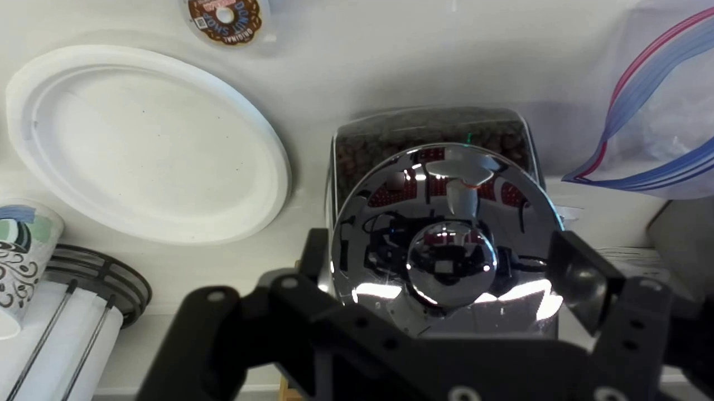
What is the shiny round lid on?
The shiny round lid is on a clear container with dark brown contents.
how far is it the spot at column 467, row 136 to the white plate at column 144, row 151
278 mm.
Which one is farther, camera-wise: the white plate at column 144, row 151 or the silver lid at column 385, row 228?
The white plate.
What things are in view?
There is a white oval plate, a jar with a shiny lid, a donut-themed coffee pod, a patterned paper cup, a black wire rack, and a clear plastic zip bag.
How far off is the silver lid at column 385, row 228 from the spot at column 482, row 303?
66 mm.
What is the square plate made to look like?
The plate is oval rather than square, and it is plain white.
